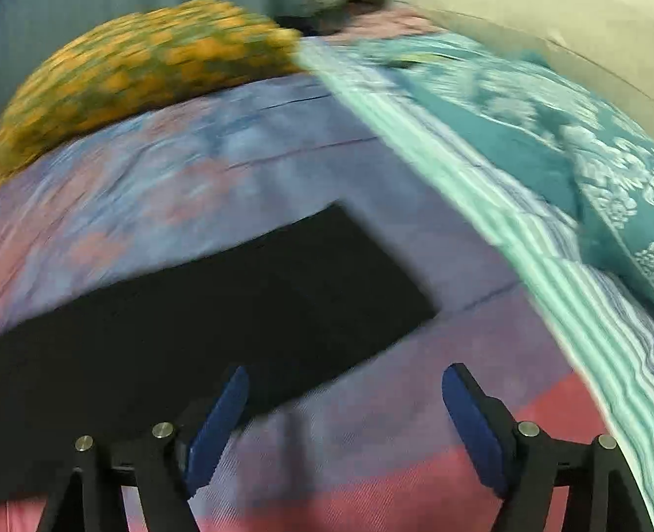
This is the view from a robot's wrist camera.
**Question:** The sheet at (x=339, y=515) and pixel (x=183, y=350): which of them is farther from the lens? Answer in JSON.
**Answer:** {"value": "pixel (x=183, y=350)"}

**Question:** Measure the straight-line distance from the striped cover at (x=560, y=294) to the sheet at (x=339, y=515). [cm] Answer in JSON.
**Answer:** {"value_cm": 20.1}

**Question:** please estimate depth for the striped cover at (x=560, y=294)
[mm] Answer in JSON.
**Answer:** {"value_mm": 170}

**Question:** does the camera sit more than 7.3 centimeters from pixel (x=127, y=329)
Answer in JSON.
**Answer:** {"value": true}

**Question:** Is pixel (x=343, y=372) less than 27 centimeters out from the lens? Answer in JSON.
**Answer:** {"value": true}

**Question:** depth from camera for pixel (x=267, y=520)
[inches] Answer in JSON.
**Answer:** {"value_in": 3.8}

